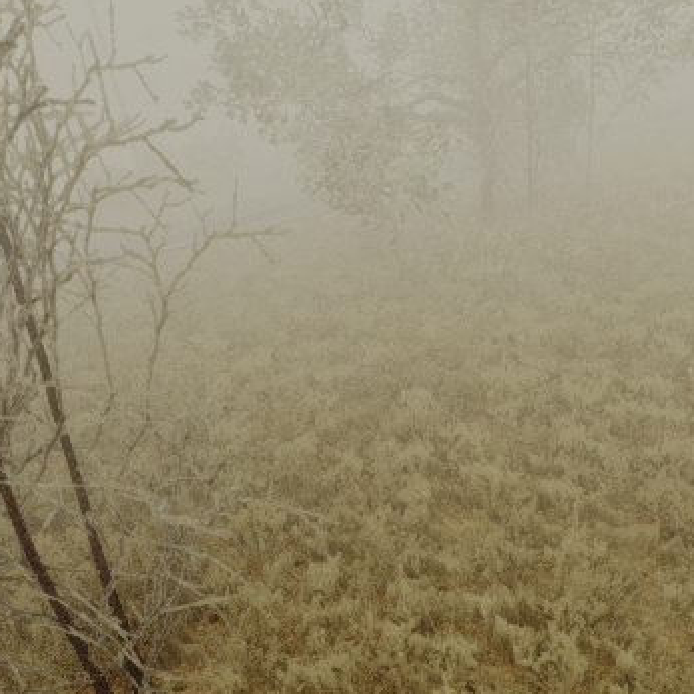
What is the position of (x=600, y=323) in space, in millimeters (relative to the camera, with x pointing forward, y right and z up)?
(10574, 4041, 346)

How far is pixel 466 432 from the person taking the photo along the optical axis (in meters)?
7.58

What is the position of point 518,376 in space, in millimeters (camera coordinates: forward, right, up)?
(8692, 2263, -406)

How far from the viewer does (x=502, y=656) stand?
537cm

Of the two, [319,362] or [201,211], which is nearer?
[319,362]

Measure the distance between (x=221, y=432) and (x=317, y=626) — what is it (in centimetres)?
384

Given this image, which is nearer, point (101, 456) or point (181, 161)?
point (101, 456)

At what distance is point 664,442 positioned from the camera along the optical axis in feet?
22.4

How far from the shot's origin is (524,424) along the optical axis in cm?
826

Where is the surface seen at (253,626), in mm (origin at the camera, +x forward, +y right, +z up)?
(5722, -864, -2569)

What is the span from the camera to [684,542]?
6264 millimetres

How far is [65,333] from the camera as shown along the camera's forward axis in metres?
15.0

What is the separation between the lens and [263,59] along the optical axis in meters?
15.4

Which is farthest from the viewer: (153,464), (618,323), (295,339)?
(295,339)

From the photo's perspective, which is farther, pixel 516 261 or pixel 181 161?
pixel 181 161

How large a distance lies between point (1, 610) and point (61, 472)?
8.01ft

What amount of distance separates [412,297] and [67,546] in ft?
26.6

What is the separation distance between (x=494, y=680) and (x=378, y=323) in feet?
26.6

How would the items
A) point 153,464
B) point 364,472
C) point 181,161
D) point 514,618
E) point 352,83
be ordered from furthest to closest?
point 181,161 > point 352,83 > point 153,464 > point 364,472 > point 514,618

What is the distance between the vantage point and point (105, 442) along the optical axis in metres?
9.61

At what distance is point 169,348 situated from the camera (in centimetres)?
1275
